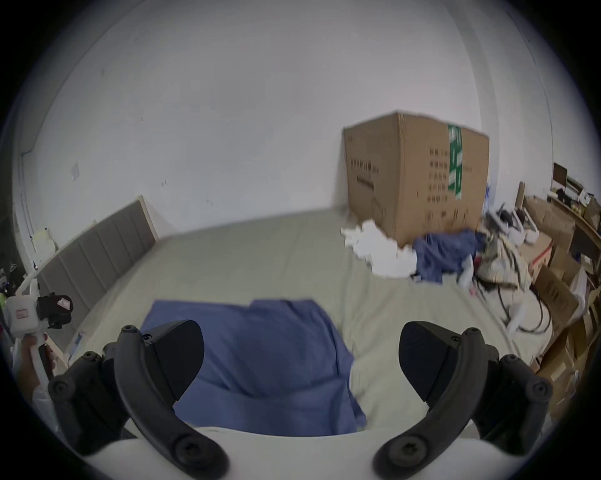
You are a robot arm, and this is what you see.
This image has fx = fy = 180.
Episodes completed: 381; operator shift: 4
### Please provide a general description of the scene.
A blue cloth lies on a bed with a pale cover, in front of the two dark jaws of a gripper. A large cardboard box stands towards the back of the bed near a plain white wall, with white and blue fabric beside it. Further items and cardboard are cluttered together on the right.

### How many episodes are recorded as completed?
381 episodes

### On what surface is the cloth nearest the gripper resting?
A bed with a pale cover

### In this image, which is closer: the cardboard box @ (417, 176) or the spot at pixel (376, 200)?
the cardboard box @ (417, 176)

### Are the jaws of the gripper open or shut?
The jaws of the gripper are open.

